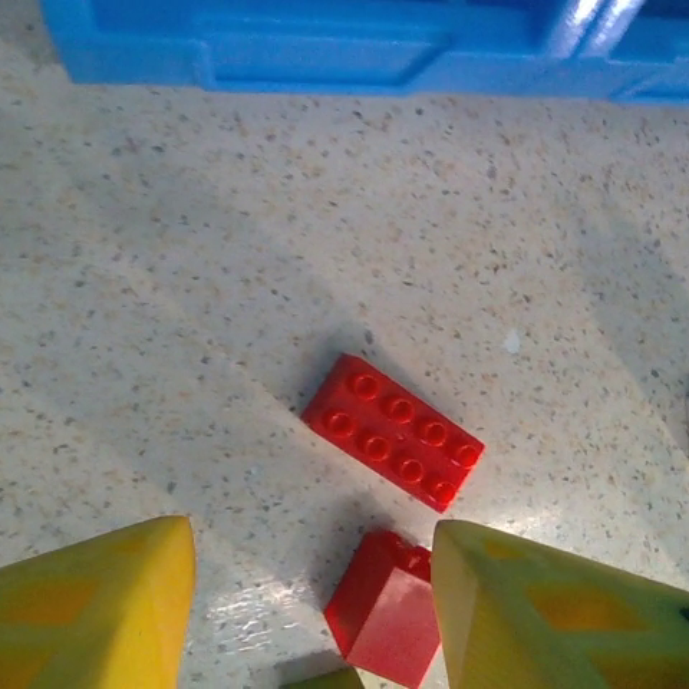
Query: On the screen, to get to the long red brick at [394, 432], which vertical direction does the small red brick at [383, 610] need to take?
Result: Up.
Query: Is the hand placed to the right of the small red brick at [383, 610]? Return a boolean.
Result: False
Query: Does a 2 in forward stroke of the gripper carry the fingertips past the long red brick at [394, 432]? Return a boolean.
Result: False
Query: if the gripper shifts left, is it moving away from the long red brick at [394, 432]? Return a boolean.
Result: True
